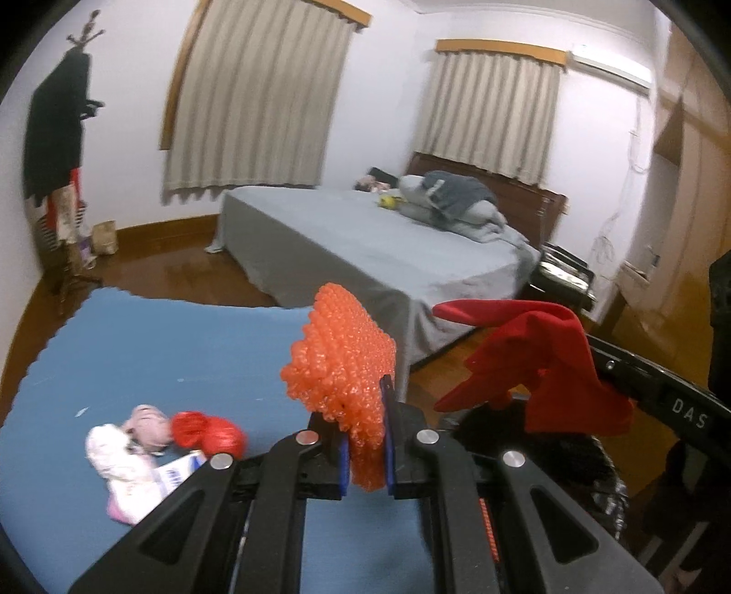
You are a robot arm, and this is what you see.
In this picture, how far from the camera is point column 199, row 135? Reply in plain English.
From where the picture was taken, point column 199, row 135 is about 1.615 meters away.
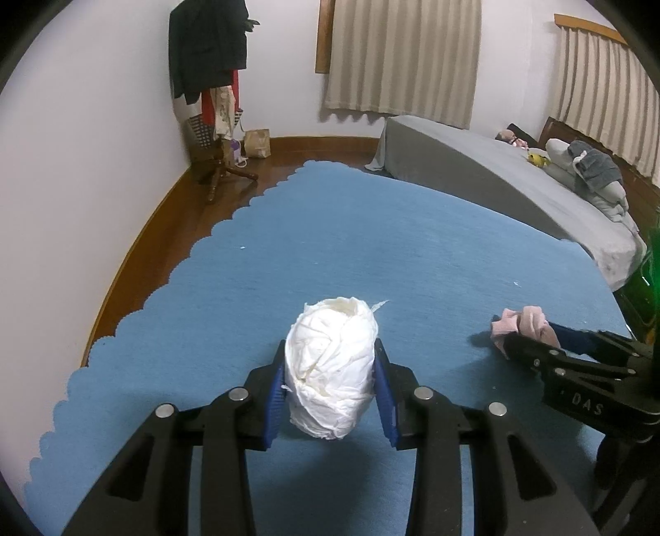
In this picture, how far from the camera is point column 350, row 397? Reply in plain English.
From where the picture was taken, point column 350, row 397 is about 0.093 meters away.
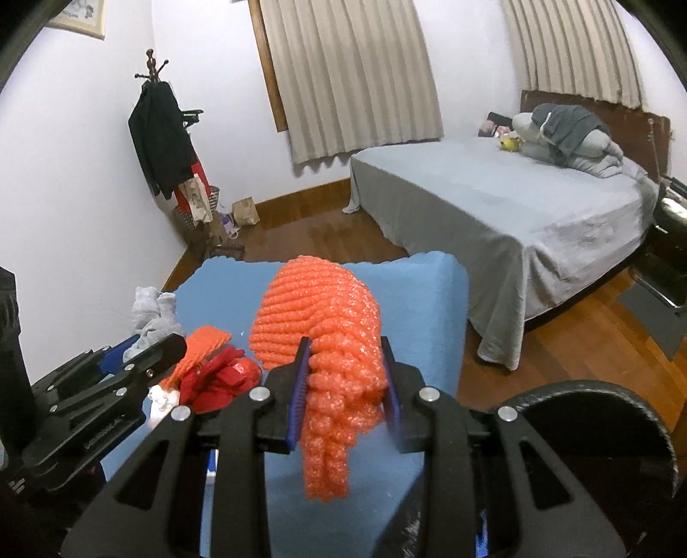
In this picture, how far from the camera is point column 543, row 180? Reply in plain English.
From where the picture was taken, point column 543, row 180 is about 0.872 meters away.
